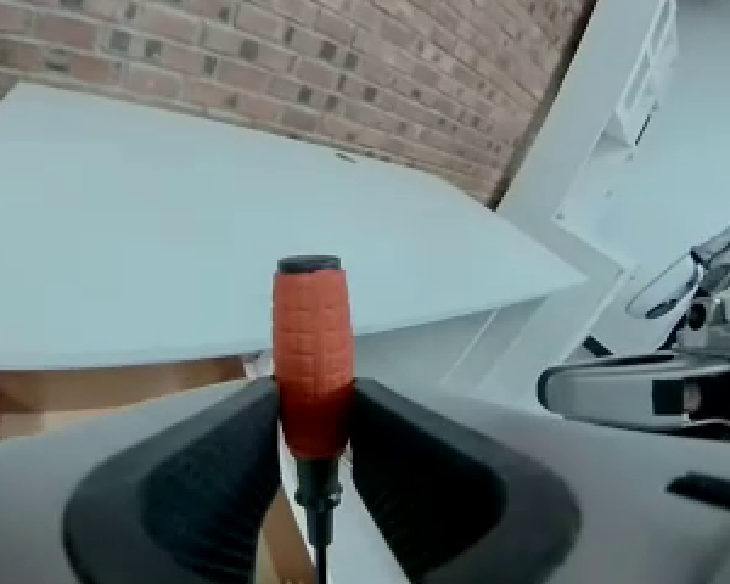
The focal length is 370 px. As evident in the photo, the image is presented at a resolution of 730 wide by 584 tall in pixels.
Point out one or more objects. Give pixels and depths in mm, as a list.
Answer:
- screwdriver (312, 354): 105 mm
- open wooden drawer (100, 397): 358 mm

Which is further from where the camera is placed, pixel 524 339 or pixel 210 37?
pixel 524 339

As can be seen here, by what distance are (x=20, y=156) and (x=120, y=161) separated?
12.4cm

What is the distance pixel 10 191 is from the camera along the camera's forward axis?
241 mm

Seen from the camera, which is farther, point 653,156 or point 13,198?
point 653,156

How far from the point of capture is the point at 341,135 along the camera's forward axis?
94.0 centimetres

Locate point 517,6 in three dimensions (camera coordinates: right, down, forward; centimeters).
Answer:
(57.3, -96.0, 100.9)

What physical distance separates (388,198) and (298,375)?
0.685 metres

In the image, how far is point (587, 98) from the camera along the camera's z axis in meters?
1.322

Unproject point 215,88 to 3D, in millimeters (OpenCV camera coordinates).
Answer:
(-311, -418, 647)

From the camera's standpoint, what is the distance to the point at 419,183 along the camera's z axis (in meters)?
1.036

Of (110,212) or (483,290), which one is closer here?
(110,212)

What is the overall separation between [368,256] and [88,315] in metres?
0.334

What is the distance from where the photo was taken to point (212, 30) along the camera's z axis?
1.835ft

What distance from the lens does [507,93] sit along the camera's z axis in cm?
128.6

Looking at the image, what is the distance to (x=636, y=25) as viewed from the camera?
43.79 inches

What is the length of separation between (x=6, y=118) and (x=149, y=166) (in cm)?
22.4

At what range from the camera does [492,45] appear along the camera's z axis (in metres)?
1.065
